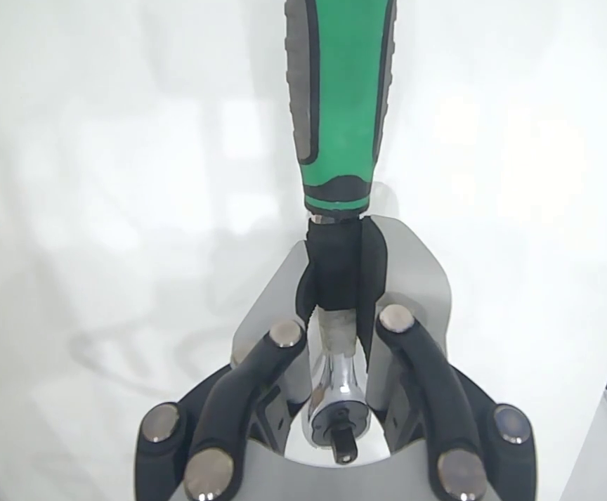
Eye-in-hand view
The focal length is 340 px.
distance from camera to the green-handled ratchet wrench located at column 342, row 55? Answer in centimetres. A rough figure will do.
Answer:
7 centimetres.
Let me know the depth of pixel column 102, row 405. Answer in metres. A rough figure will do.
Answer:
0.19 metres.
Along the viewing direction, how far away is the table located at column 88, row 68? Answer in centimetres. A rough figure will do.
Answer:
12 centimetres.
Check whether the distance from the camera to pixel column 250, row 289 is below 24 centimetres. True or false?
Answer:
True.
